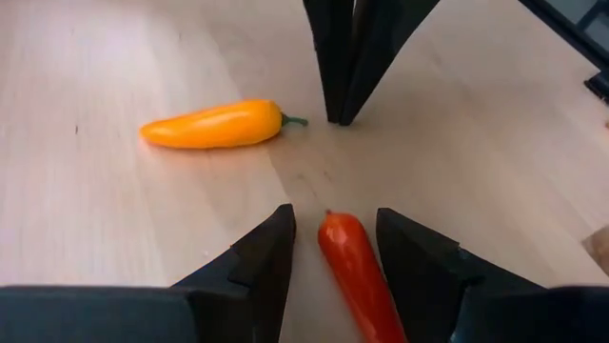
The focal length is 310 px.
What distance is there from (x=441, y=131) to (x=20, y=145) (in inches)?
6.77

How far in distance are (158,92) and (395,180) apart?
0.355ft

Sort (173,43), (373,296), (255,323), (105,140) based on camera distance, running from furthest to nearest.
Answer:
(173,43) → (105,140) → (373,296) → (255,323)

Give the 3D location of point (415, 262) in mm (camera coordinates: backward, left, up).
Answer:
(-77, -27, -22)

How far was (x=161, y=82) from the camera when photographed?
13.6cm

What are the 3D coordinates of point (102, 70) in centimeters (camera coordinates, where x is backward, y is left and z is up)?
(-13.5, 9.1, 4.6)

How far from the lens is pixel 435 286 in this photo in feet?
0.222

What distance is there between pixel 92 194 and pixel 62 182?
0.040 feet

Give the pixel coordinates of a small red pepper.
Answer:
(357, 277)

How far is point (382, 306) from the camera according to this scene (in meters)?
0.093

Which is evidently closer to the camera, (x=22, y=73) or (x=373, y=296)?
(x=373, y=296)

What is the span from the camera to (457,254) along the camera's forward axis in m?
0.071

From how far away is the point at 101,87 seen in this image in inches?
5.15

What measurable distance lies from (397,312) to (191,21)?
162mm

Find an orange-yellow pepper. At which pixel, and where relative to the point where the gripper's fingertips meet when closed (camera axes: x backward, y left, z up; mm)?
(214, 125), offset (-3, 44, 37)

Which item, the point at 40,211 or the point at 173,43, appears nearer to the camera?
the point at 40,211

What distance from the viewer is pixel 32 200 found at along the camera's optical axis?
0.344ft

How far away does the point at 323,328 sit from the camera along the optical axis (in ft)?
0.319

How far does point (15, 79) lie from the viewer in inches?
5.00
